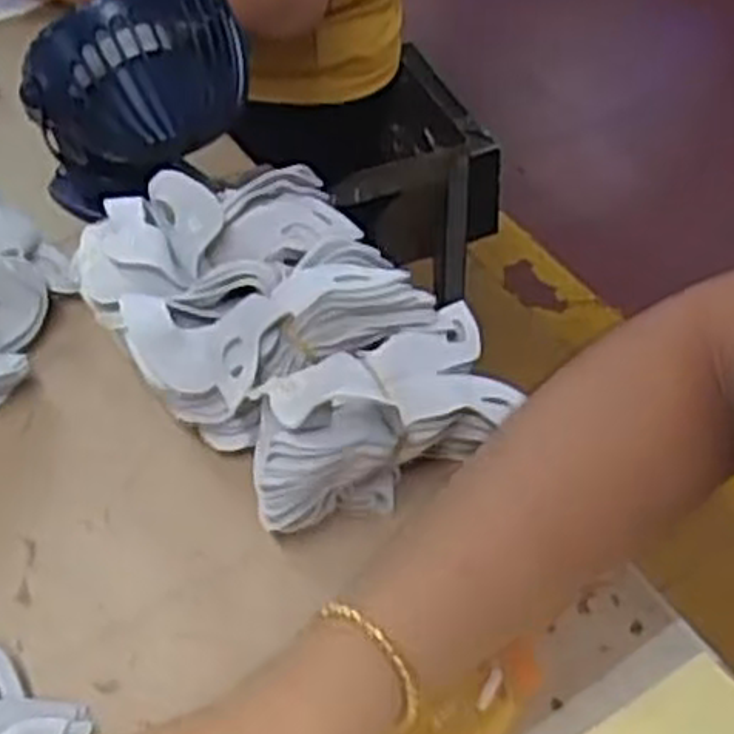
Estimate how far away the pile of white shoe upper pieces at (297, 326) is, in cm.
52.2
